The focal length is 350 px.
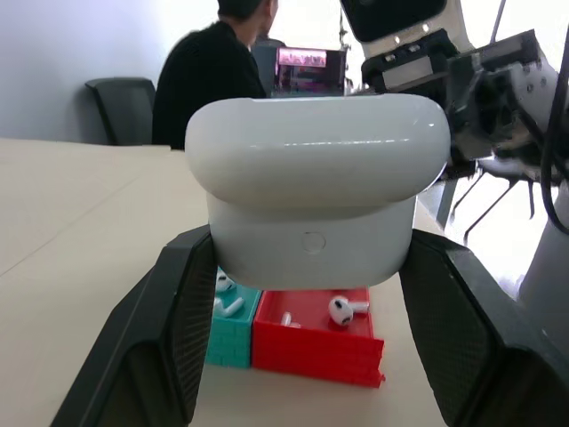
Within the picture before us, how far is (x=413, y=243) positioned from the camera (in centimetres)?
8.9

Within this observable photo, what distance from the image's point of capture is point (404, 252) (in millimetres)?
88

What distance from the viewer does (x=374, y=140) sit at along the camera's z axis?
71mm

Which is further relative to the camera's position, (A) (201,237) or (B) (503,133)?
(B) (503,133)

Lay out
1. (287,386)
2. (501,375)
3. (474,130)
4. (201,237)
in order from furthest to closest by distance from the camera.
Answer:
(287,386), (474,130), (201,237), (501,375)

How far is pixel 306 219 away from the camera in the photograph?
83 millimetres

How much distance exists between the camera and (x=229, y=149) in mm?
72

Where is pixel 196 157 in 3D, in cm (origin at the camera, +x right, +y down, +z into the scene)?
(-1.9, -1.3, 7.6)

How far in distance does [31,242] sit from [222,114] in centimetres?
37.6

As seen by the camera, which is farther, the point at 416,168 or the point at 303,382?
the point at 303,382

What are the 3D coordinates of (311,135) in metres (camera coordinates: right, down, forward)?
(0.006, -0.016, 0.072)

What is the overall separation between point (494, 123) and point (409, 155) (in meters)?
0.10

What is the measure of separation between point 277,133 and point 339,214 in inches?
0.95

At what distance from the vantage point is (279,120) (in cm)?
7.3

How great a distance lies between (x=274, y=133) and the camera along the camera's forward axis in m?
0.07

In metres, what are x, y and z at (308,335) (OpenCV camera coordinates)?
(0.015, 0.072, 0.210)

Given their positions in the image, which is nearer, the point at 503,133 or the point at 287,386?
the point at 503,133

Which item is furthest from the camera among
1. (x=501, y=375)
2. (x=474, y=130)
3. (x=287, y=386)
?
(x=287, y=386)

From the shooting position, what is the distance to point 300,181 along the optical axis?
0.238ft

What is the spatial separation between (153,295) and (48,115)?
100.2 cm

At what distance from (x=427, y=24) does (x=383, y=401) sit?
210 mm

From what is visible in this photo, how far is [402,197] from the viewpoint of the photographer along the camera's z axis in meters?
0.08

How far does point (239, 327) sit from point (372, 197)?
0.16 meters
